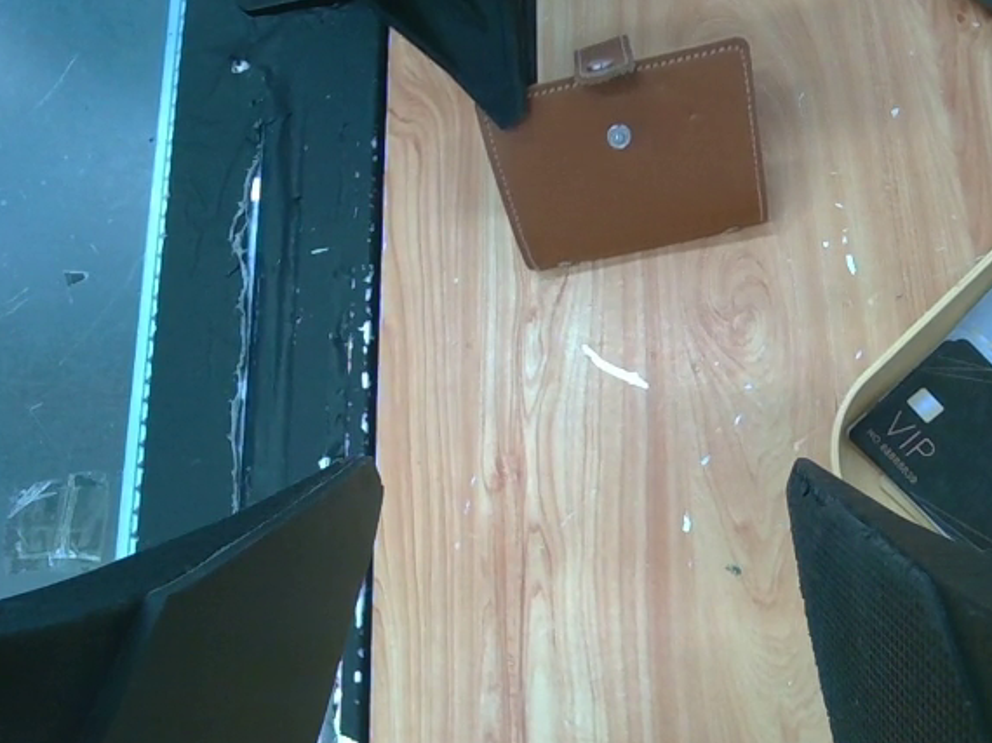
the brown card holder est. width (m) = 0.101
